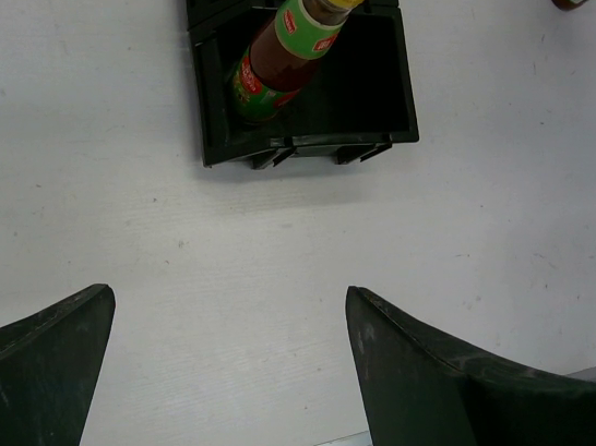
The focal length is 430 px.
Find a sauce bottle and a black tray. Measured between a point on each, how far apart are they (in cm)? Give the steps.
Sauce bottle: pixel (281, 60), depth ≈ 29.3 cm
Black tray: pixel (354, 111), depth ≈ 43.5 cm
Difference across the image ≈ 8.8 cm
Depth difference = 43.5 - 29.3 = 14.2 cm
Total distance = sqrt(difference across the image^2 + depth difference^2) = sqrt(8.8^2 + 14.2^2) = 16.7 cm
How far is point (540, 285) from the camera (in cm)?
49.2
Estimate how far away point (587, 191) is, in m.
0.525
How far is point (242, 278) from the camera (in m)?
0.394
